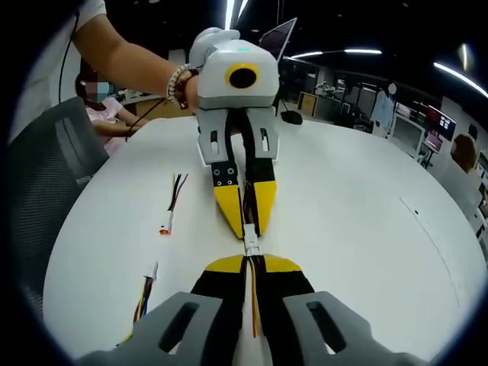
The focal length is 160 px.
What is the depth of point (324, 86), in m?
4.055
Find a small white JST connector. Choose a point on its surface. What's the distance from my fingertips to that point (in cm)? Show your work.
Where the fingertips would meet: at (263, 251), depth ≈ 12.8 cm
Small white JST connector: at (252, 244), depth ≈ 12.9 cm
Ahead = object depth - fingertip depth = 12.9 - 12.8 = 0.1 cm
Right of the fingertips ≈ -0.9 cm
Down from the fingertips ≈ -0.6 cm
Total distance = √(ahead² + right² + down²) = √(0.1² + (-0.9)² + (-0.6)²) = 1.1 cm
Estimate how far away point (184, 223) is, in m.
0.147
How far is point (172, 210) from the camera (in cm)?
15.8
